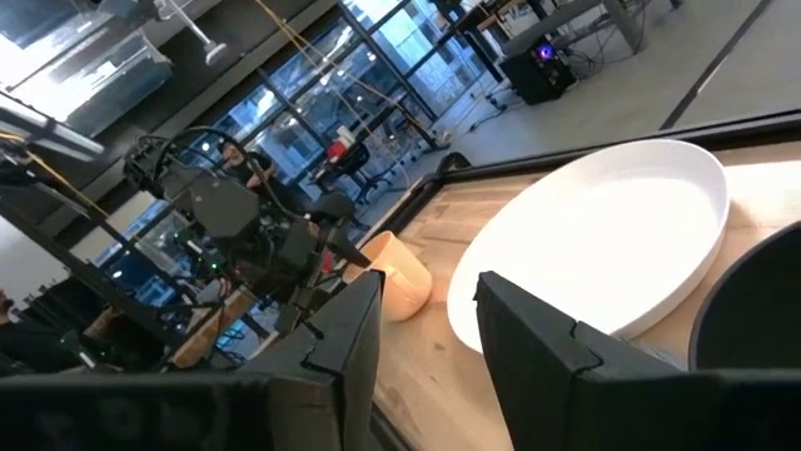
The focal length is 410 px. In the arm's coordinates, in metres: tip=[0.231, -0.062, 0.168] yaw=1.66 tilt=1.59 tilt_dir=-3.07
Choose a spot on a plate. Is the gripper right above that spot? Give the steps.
Plate: at (605, 238)
Going straight down, the gripper lands: below the image
Error right in the image ≈ 0.075 m
Error up in the image ≈ 0.246 m
Image right, in the arm's axes = (cos(yaw), sin(yaw)) = (cos(1.66), sin(1.66)) = (-0.089, 0.996)
Image up, in the arm's axes = (-sin(yaw), cos(yaw)) = (-0.996, -0.089)
Move = error right × image right + error up × image up = 0.075 × (-0.089, 0.996) + 0.246 × (-0.996, -0.089) = (-0.252, 0.053) m
Goal = tip + move = (0.231, -0.062) + (-0.252, 0.053) = (-0.021, -0.009) m
Length of the move = √((-0.252)² + 0.053²) = 0.258 m
Lined up (within 0.02 m)? 0.258 ≥ 0.02, so no
